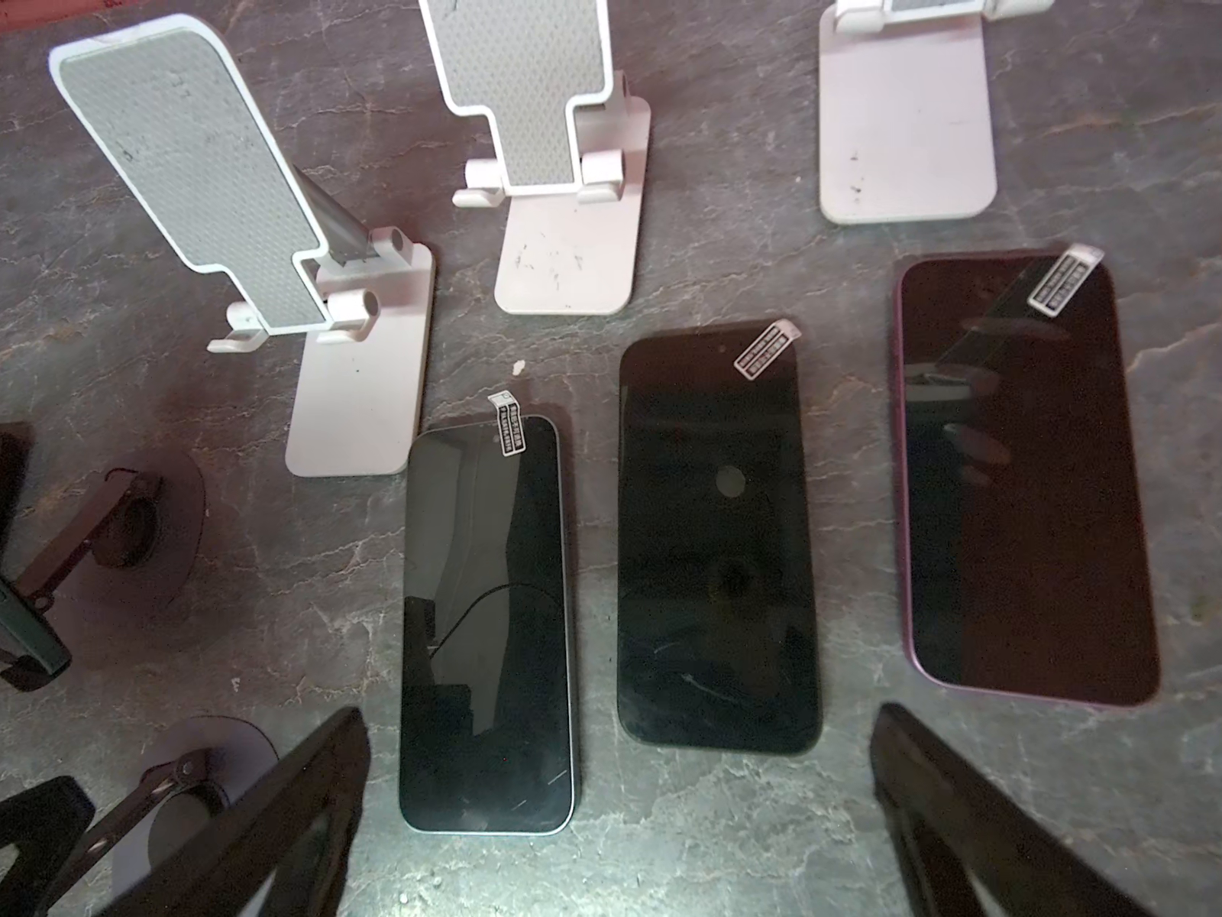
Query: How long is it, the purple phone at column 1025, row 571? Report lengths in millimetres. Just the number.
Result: 145
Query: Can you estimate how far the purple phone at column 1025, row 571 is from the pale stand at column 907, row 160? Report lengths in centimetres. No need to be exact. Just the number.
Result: 16
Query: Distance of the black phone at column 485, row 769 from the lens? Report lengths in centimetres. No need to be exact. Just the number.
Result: 19
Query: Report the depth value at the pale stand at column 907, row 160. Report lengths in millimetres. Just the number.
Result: 216
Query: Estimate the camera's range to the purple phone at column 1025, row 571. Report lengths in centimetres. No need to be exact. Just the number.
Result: 17
